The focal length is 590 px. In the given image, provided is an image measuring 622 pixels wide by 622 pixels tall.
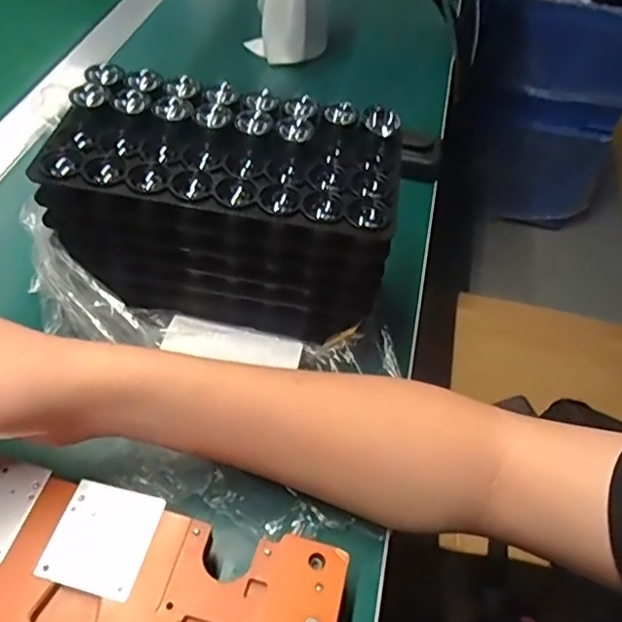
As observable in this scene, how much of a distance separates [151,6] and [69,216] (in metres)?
0.528

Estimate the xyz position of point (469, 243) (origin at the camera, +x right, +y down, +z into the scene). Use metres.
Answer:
(0.442, -0.189, 1.641)

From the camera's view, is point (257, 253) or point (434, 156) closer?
point (257, 253)

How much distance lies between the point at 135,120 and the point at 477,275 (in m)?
1.500

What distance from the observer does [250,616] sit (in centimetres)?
26.7

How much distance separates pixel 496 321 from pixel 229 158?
2.227ft

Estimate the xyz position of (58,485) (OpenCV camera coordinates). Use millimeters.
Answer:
(-126, 87, 294)

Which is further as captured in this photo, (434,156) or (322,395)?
(434,156)

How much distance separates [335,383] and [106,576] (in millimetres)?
142

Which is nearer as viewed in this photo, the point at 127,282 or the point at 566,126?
the point at 127,282

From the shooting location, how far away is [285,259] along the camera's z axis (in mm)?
333

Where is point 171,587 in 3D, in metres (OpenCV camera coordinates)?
(-0.064, 0.127, 0.271)

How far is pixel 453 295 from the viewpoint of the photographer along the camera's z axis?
1.739m

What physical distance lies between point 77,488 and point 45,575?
40 millimetres

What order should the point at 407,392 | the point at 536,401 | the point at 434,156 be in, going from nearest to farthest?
1. the point at 407,392
2. the point at 434,156
3. the point at 536,401

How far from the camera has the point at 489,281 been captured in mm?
1725

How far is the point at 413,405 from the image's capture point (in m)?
0.317

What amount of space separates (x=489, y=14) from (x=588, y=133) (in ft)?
1.560

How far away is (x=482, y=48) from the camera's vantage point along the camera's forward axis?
1054 mm

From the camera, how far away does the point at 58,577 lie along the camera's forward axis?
0.880ft

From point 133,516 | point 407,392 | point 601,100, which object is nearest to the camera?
point 133,516

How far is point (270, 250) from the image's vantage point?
1.072 feet

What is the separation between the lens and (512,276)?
170.8 cm
